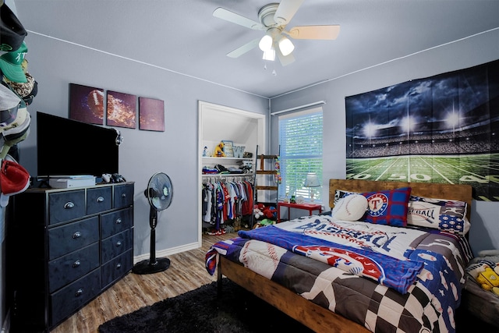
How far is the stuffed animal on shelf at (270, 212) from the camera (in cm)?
427.0
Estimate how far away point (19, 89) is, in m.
1.59
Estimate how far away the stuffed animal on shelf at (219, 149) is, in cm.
469.9
